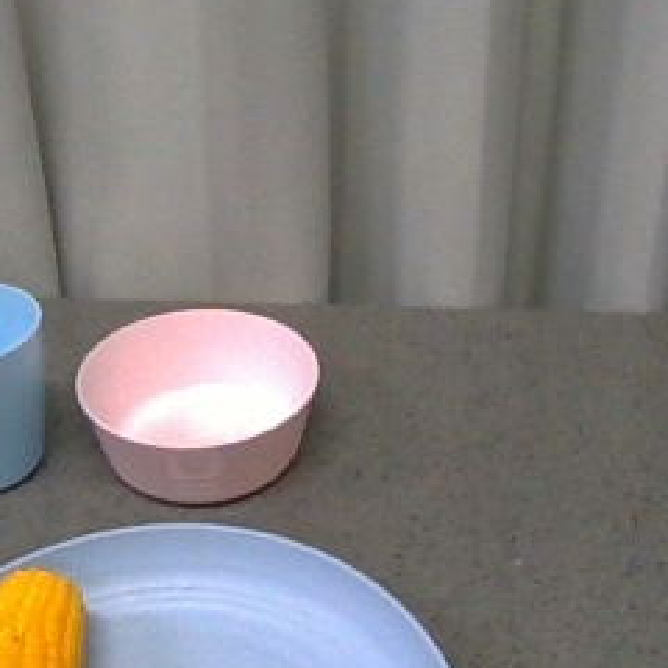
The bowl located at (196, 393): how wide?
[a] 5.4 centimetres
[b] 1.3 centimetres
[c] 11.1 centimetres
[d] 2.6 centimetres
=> c
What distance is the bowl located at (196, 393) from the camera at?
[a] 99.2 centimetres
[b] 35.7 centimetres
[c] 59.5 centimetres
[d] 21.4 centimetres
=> c
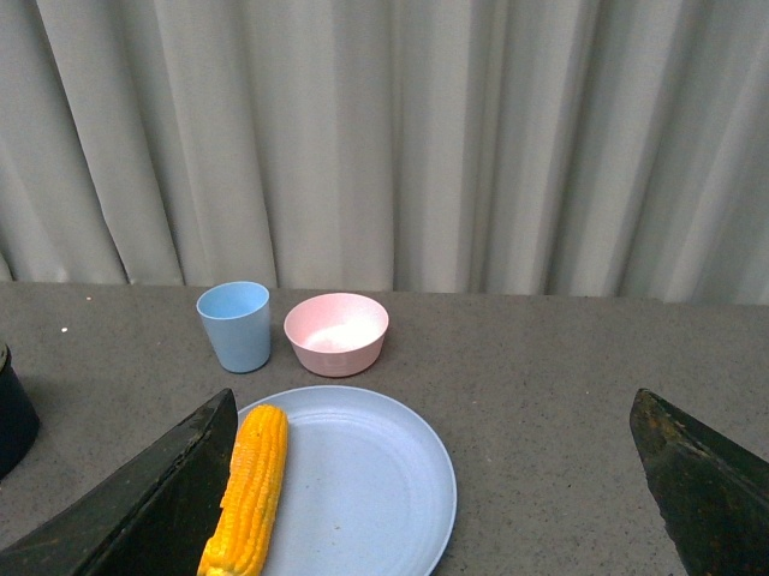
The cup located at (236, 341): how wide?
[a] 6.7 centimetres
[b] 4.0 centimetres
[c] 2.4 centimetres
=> a
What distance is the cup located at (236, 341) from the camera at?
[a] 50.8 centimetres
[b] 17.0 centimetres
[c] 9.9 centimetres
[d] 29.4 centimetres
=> a
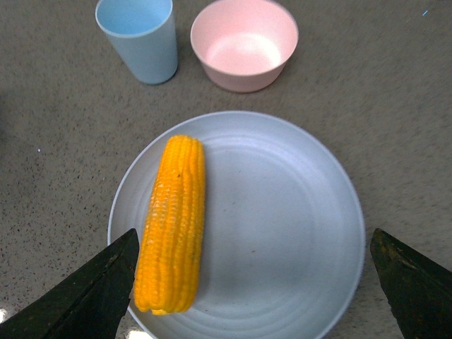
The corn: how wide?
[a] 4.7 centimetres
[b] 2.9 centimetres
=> a
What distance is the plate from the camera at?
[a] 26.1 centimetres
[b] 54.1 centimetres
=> a
